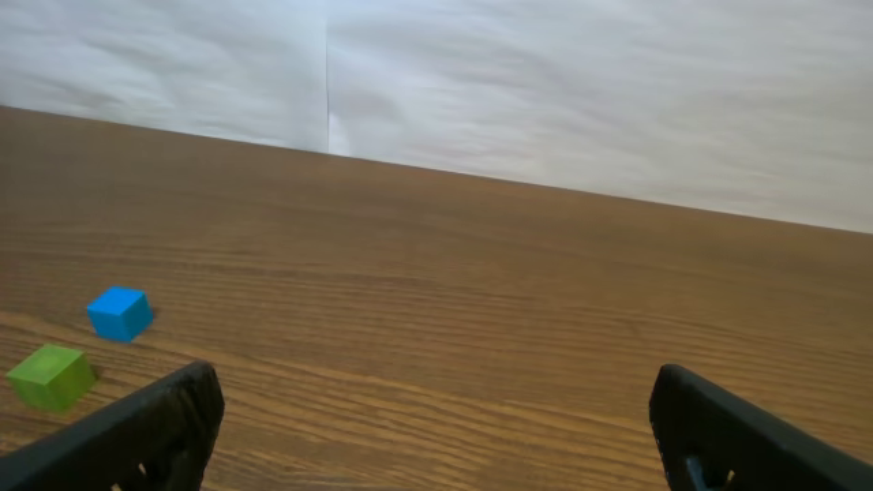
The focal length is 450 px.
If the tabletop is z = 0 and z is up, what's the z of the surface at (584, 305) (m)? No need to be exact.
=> 0.00
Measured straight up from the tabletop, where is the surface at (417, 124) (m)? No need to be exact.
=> 0.06
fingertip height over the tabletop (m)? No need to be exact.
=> 0.17
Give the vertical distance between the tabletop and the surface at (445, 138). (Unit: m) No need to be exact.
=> 0.05
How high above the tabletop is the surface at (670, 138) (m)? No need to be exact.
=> 0.09
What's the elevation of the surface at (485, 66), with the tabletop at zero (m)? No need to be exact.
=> 0.15
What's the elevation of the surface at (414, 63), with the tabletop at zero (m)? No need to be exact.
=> 0.14
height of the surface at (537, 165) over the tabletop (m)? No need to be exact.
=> 0.03
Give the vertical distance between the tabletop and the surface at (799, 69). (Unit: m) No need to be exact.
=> 0.19
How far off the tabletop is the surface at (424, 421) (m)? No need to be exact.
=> 0.00
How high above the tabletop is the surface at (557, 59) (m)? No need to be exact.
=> 0.16
